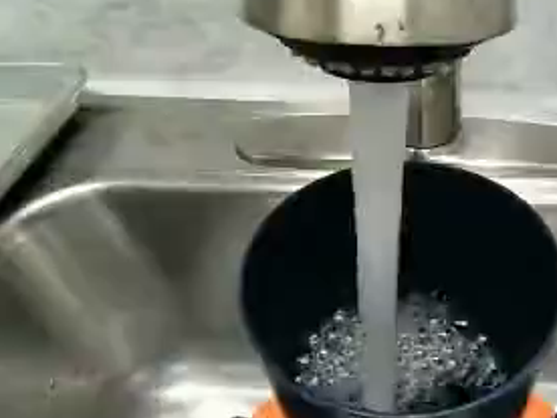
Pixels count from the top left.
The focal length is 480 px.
Give me the depth of the spot at pixel (29, 45).

47.1 centimetres

Work out how far the spot at pixel (451, 314) is from the spot at pixel (59, 101).

34.7 centimetres

what is distance of the spot at pixel (194, 126) to the camera

40.8 centimetres

Can you tell me which is farther away, the spot at pixel (59, 101) or the spot at pixel (451, 314)?

The spot at pixel (59, 101)

How far does the spot at pixel (154, 235) lie from the point of view of this shot?

38.9 centimetres

